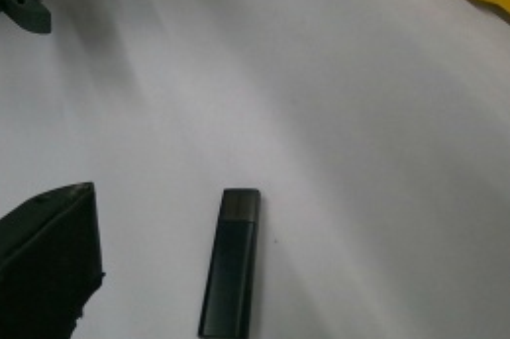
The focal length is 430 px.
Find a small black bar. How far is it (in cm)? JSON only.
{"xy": [226, 308], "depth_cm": 15.3}
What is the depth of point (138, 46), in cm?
25.4
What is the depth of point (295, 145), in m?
0.197
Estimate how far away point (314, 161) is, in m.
0.191
